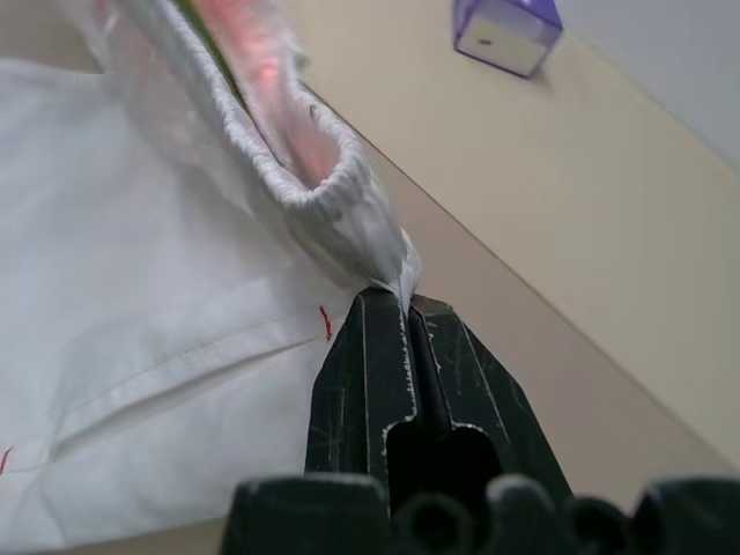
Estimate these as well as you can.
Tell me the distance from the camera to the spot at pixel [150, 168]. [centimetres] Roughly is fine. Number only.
22

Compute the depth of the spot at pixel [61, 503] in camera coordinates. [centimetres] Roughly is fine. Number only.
14

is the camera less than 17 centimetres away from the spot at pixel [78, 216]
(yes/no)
no

